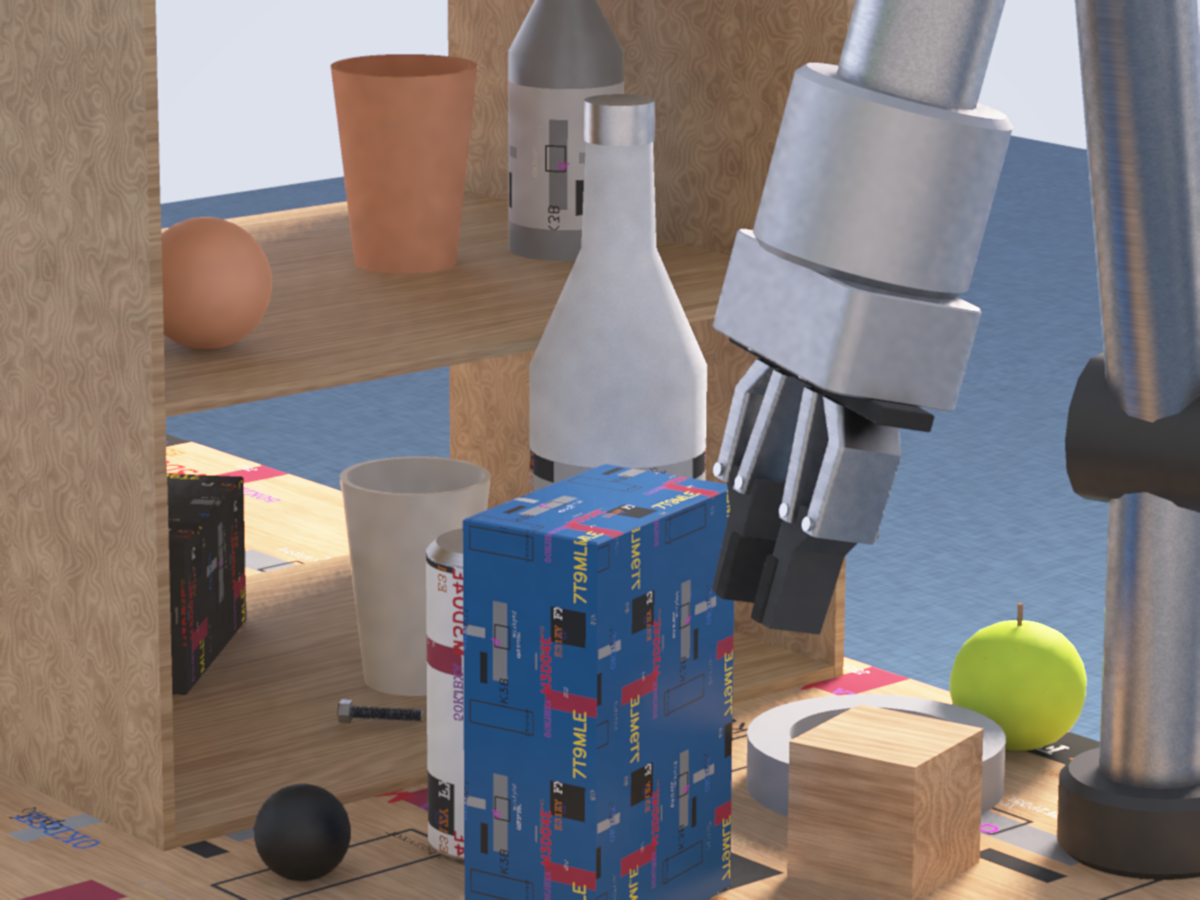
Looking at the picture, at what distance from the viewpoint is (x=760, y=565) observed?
136.4 centimetres

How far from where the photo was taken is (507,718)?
5.210ft

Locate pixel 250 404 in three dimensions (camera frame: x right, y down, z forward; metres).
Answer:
(-0.490, -0.064, 5.745)

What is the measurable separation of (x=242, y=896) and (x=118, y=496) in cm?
17.4

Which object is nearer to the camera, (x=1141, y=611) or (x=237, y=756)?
(x=1141, y=611)

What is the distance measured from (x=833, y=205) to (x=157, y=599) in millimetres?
482

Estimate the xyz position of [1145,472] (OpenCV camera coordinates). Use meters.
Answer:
(0.220, 0.009, 1.650)

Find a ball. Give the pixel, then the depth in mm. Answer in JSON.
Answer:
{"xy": [302, 832], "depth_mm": 1656}

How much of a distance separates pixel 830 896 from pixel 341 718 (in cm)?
29.1

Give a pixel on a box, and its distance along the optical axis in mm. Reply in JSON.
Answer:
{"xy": [598, 692], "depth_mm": 1563}

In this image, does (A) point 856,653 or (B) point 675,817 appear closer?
(B) point 675,817

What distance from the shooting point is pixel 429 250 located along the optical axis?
6.271ft

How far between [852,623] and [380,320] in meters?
2.961

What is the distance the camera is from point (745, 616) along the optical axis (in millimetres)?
1988

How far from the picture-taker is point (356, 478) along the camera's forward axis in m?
1.909

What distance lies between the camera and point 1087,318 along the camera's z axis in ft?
20.660

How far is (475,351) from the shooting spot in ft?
5.790

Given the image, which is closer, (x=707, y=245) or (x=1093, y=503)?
(x=707, y=245)

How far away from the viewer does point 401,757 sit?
1.811 meters
